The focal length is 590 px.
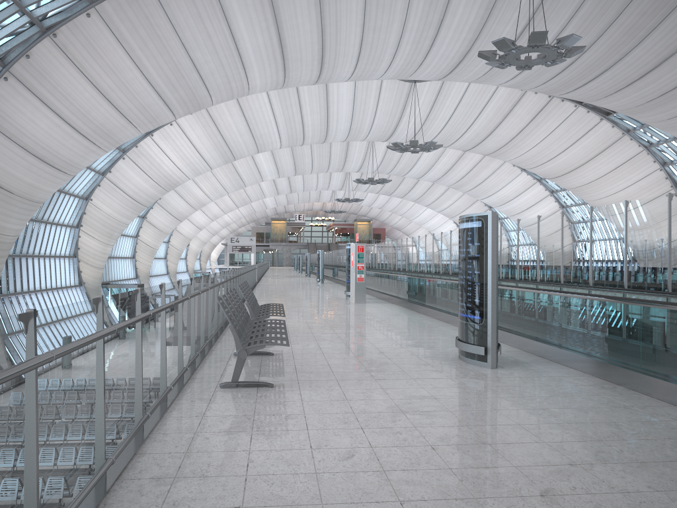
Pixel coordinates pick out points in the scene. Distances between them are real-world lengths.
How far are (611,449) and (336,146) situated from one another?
2353 inches

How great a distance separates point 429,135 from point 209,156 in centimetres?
1831

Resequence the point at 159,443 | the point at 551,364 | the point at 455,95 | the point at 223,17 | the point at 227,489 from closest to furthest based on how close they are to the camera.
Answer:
1. the point at 227,489
2. the point at 159,443
3. the point at 551,364
4. the point at 223,17
5. the point at 455,95

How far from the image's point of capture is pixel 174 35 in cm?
2527

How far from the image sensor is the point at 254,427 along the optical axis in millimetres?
4490

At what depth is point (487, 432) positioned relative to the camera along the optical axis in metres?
4.39

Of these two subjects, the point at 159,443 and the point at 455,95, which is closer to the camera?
the point at 159,443

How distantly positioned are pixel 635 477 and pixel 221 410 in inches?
124

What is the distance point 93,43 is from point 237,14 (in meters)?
6.07

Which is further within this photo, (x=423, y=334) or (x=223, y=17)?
(x=223, y=17)

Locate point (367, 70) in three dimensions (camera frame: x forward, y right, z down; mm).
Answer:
(32055, 1572, -10031)

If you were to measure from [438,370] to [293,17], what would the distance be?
900 inches

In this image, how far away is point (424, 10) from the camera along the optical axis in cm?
2690

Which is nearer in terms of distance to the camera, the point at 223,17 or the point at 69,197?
the point at 223,17

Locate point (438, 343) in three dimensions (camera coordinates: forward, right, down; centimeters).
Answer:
(915, 156, 140)

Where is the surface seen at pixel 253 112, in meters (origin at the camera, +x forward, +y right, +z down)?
(43.26, -6.27, -10.42)

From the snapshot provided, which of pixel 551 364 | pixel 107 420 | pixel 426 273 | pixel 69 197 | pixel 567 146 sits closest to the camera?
pixel 107 420

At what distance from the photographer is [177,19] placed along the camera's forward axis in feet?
80.9

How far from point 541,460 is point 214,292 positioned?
7180mm

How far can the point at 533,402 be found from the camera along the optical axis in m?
5.35

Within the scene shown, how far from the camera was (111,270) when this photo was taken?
54356 millimetres

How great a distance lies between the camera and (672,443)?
4162 millimetres

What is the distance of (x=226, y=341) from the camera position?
9217 millimetres
